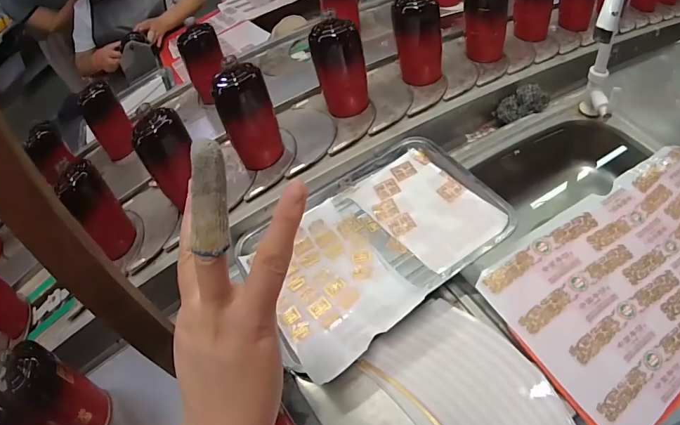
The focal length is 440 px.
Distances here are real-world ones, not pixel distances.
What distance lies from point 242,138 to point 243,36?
56.6cm

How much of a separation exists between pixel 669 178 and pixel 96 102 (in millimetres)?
1059

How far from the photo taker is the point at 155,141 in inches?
23.26

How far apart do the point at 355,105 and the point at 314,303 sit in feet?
1.175

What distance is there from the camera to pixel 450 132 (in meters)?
0.756

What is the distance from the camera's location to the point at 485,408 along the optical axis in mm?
401

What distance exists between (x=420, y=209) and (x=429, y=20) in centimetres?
34.2

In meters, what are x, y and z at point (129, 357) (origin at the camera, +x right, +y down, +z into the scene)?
(-0.335, 0.204, 0.581)

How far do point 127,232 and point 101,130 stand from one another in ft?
0.980

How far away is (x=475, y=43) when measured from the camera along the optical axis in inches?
30.06

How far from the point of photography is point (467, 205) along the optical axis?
1.841 ft

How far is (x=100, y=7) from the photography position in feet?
3.834

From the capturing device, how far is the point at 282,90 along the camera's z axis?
2.825 ft

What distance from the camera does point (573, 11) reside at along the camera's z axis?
0.782m

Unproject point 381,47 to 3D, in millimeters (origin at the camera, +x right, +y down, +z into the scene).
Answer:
(72, -347, 869)

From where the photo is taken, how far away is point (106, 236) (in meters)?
0.631

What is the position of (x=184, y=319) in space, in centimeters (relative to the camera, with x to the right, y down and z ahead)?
(-9.5, 6.0, 24.1)
